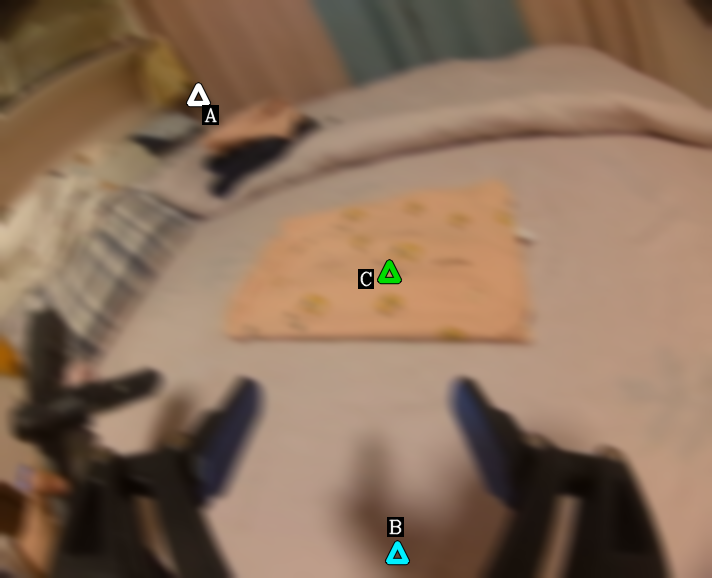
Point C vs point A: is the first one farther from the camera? No.
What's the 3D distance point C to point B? 243 mm.
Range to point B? 123 mm.
